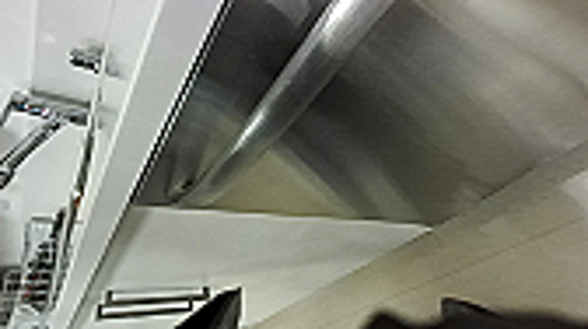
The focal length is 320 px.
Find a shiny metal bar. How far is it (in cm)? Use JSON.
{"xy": [348, 19], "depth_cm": 19.0}
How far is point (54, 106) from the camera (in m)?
0.980
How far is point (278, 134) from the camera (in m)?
0.253
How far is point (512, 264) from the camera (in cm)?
74.6
